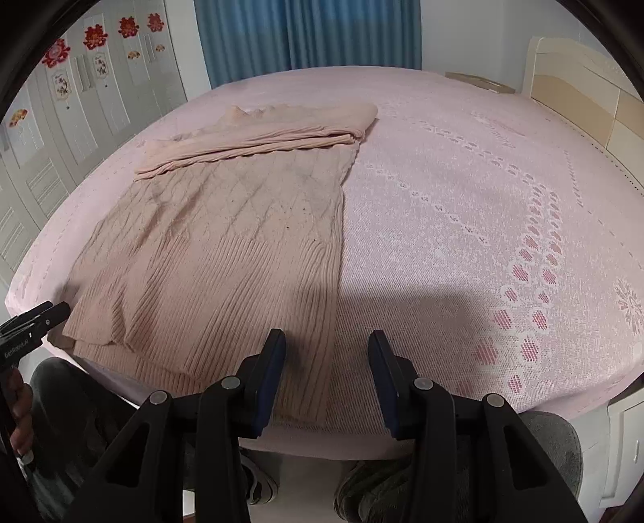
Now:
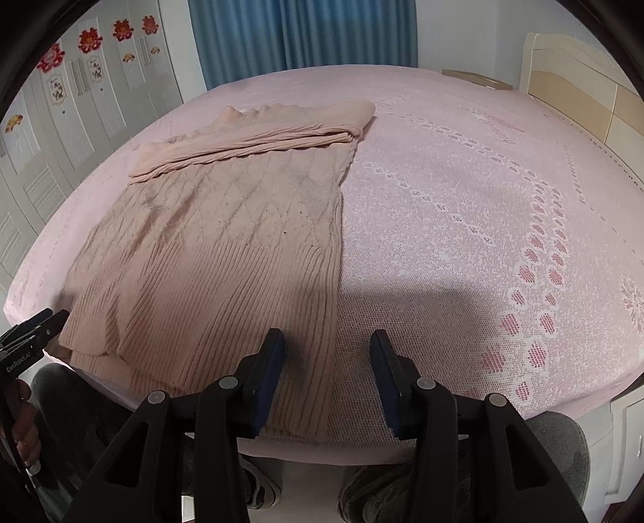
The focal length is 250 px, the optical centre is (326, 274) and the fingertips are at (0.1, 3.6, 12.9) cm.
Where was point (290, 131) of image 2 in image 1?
[294, 132]
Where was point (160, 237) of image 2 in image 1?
[167, 232]
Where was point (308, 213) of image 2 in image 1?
[311, 210]
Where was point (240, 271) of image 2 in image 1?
[245, 264]
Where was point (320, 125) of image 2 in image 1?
[323, 126]
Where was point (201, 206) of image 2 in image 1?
[207, 202]
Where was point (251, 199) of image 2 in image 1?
[256, 196]
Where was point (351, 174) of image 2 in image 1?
[353, 175]
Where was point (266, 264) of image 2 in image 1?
[270, 257]
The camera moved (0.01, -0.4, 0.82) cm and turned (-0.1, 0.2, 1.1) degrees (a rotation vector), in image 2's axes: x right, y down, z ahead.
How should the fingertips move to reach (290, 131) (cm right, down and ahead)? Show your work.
Match in image 1: (294, 132)
Lens distortion: too large to triangulate
Depth by eye ≈ 27.1 cm
Right of the camera ≈ -4.5 cm
Down from the camera ≈ -17.9 cm
From the fingertips = (right, down, depth) − fingertips = (-4.5, -17.9, 27.1) − (0.1, 3.6, 12.9) = (-4.6, -21.5, 14.2) cm
Is that point where the fingertips would close? no
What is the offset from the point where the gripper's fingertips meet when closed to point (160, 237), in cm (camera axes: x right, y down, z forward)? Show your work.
Match in image 1: (167, 232)
Lens distortion: too large to triangulate
Depth by eye ≈ 18.5 cm
Right of the camera ≈ -14.8 cm
Down from the camera ≈ -3.3 cm
From the fingertips = (right, down, depth) − fingertips = (-14.8, -3.3, 18.5) − (0.1, 3.6, 12.9) = (-14.9, -6.9, 5.6) cm
Is that point where the fingertips would close? no
